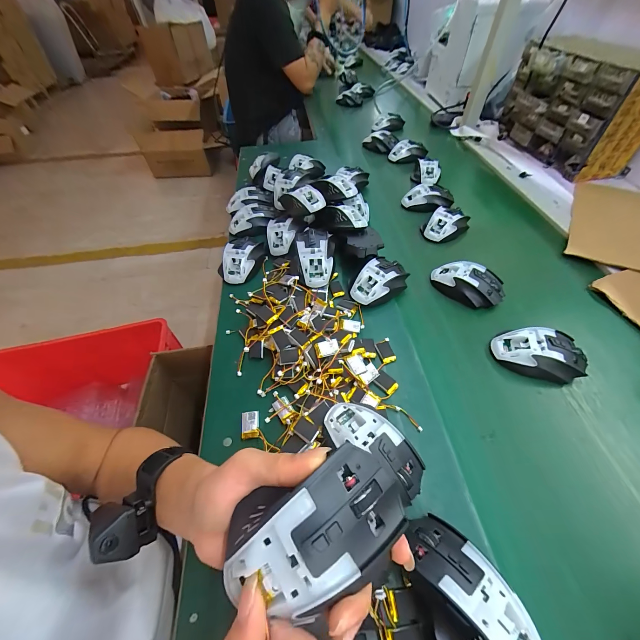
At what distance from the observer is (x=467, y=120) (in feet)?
2.932

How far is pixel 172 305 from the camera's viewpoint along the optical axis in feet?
5.370

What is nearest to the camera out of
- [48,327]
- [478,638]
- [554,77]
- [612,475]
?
[478,638]

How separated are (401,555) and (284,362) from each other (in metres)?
0.245

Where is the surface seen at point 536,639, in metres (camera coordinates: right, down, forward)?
(0.161, 0.238, 0.208)

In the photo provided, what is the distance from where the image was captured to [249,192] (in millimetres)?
662

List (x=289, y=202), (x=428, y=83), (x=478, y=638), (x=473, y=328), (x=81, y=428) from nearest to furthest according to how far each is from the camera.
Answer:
(x=478, y=638), (x=81, y=428), (x=473, y=328), (x=289, y=202), (x=428, y=83)

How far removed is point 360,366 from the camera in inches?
14.59

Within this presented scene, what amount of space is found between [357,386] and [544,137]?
2.976 ft

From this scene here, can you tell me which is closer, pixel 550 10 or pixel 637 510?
pixel 637 510

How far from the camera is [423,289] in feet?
1.641

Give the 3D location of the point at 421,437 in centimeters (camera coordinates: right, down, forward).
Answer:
(12.3, 14.3, 34.0)

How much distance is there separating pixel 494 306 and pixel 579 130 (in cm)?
57.2

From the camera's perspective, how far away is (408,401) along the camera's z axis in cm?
37.3

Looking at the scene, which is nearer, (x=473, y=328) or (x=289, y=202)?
(x=473, y=328)

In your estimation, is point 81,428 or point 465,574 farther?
point 81,428

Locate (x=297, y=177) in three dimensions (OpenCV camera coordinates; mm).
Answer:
(-51, -319, 627)

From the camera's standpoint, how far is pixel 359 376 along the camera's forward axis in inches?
14.48

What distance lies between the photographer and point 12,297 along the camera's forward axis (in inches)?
64.93

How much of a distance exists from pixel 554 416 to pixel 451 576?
0.257 meters

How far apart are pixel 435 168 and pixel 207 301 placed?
1.315 meters

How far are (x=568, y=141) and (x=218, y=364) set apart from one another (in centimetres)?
96.7

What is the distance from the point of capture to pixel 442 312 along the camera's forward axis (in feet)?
1.545
